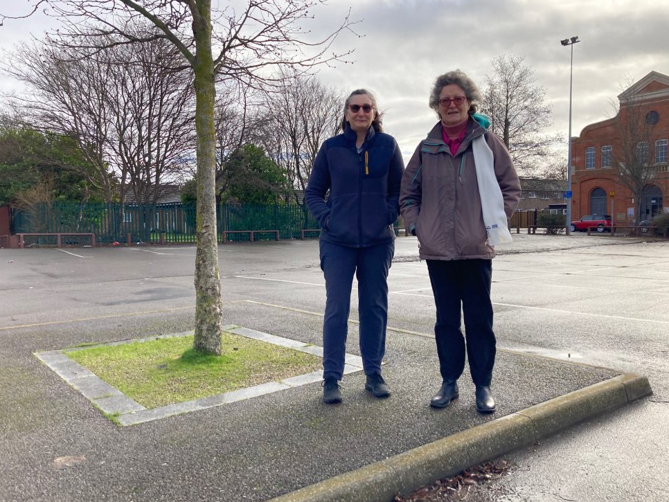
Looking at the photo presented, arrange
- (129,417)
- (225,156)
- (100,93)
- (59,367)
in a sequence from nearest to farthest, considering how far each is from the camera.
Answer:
(129,417), (59,367), (100,93), (225,156)

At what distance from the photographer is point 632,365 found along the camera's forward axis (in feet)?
16.9

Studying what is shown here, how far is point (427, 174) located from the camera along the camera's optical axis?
3.72 m

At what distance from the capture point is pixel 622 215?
4907 cm

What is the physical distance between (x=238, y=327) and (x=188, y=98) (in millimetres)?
24421

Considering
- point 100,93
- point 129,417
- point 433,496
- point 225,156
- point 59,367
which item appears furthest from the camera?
point 225,156

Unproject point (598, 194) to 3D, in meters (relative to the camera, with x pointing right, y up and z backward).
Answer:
(23.41, 4.99, -51.73)

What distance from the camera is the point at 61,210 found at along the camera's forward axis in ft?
86.8

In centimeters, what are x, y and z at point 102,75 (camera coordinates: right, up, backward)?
(-1058, 798, -2657)

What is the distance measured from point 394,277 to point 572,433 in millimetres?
9723

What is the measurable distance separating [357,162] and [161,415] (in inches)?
79.6

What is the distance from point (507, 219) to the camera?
141 inches

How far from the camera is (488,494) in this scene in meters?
2.85

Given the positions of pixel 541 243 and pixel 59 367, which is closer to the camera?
pixel 59 367

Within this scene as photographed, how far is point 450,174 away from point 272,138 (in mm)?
35576

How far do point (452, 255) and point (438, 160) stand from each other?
2.03 feet

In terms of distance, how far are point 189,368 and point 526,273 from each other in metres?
11.0

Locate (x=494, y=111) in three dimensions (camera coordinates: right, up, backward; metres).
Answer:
(12.44, 10.90, -45.40)

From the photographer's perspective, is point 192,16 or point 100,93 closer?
point 192,16

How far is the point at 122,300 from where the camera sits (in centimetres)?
959

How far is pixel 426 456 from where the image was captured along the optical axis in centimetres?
294

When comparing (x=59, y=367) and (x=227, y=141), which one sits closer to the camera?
(x=59, y=367)

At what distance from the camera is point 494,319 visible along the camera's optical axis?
736 centimetres
